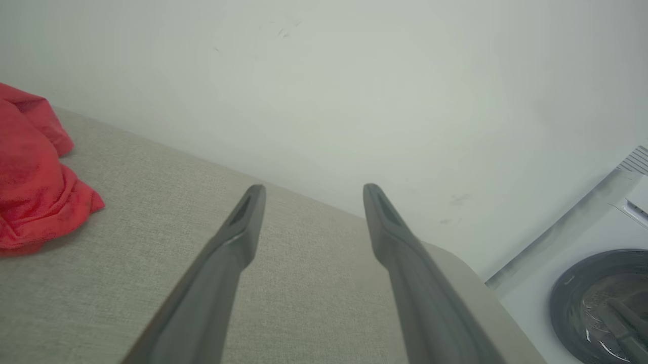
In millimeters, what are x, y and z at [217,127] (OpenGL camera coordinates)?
(-242, 109, -572)

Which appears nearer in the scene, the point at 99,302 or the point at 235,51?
the point at 99,302

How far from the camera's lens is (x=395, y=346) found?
0.976 ft

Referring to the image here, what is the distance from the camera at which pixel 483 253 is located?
1003 mm

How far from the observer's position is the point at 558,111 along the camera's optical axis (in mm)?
730

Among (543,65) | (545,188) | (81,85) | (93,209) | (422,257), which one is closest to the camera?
(422,257)

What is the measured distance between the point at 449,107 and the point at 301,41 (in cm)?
42.0

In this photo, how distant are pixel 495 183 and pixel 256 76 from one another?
0.82 m

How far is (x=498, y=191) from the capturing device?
0.84 m

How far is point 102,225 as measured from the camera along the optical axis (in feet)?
0.77

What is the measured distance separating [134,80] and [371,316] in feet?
2.02

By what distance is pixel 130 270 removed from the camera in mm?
214

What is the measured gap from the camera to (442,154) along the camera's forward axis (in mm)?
725

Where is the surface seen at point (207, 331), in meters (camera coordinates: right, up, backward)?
(-0.028, -0.038, -0.058)

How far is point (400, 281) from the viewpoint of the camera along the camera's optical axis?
0.07 meters

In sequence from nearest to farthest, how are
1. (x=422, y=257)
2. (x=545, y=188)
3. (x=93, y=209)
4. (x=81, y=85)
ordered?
(x=422, y=257) < (x=93, y=209) < (x=81, y=85) < (x=545, y=188)

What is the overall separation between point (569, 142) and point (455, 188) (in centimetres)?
43.3

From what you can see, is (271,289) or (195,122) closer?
(271,289)

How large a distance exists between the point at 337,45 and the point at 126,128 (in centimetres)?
49.9

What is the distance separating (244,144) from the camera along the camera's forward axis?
60.3cm

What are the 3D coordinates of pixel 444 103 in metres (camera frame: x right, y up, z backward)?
(0.324, 0.187, -0.648)

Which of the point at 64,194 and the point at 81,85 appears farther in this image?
the point at 81,85

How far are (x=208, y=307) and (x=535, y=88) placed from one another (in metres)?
0.93
